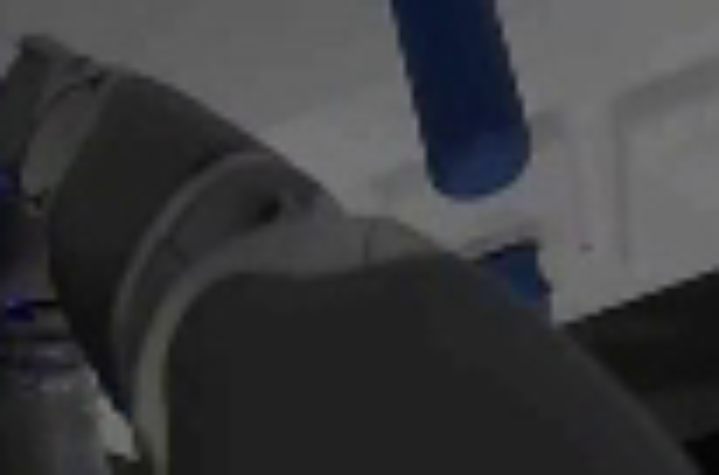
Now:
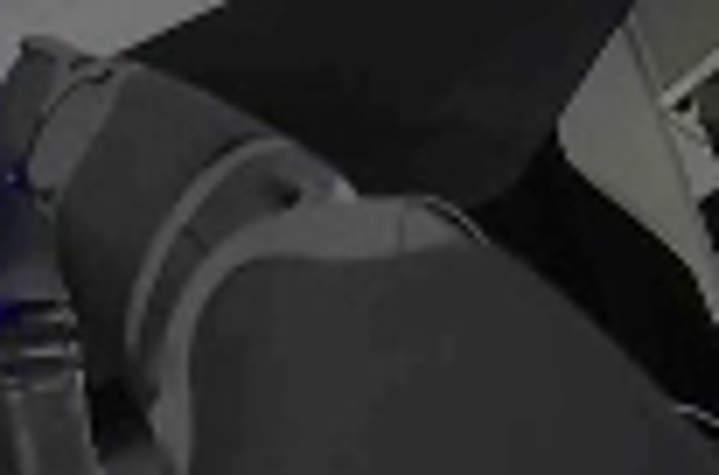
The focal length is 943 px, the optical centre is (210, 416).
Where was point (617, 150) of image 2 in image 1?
out of view
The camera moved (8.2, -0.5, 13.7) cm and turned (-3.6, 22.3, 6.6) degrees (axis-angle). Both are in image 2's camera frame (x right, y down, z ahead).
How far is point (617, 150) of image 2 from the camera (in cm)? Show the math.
Same point in image 1: out of view, so can't triangulate
Depth ≈ 150.1 cm
